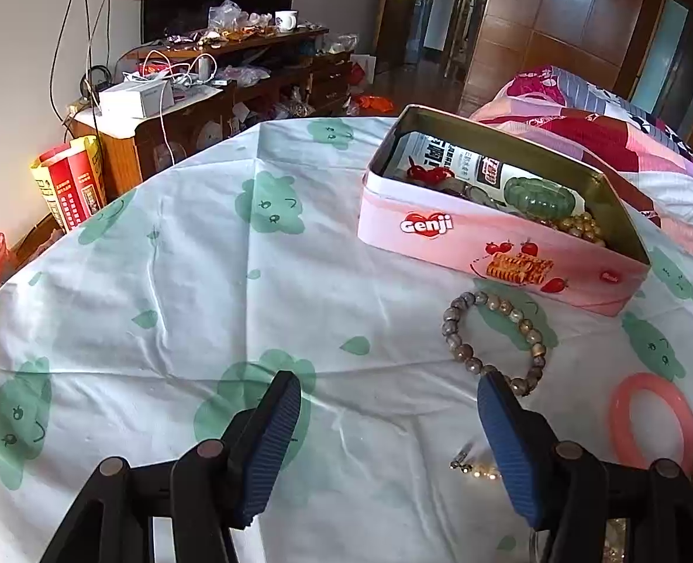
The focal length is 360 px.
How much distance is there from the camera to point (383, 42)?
2701 mm

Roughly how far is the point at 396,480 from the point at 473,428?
4.3 cm

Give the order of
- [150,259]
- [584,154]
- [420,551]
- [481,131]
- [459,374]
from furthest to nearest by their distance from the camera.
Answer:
[584,154]
[481,131]
[150,259]
[459,374]
[420,551]

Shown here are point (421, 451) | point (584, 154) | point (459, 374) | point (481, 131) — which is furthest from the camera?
point (584, 154)

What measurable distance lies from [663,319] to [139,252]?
36.8 centimetres

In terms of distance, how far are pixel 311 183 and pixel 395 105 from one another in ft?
7.680

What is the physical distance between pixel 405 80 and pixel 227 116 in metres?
2.359

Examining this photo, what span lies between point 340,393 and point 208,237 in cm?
12.2

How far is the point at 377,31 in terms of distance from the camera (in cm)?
253.2

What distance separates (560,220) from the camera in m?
0.244

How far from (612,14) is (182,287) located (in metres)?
3.239

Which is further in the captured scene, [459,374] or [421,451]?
[459,374]

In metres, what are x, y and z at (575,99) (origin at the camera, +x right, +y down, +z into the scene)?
(0.784, -0.653, 0.960)

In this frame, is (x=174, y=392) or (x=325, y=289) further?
(x=325, y=289)

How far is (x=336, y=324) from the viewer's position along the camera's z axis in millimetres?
176

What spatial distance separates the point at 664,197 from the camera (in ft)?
1.617

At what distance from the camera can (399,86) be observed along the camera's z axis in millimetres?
2713

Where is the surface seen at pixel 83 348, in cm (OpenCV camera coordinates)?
(-12.8, 3.1, 13.7)

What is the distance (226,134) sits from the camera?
4.069 feet

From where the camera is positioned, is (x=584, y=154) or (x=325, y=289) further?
(x=584, y=154)

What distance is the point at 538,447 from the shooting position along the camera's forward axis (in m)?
0.070

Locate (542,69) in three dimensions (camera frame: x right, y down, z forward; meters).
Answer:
(0.979, -1.114, 1.418)

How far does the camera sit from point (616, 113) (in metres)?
0.878
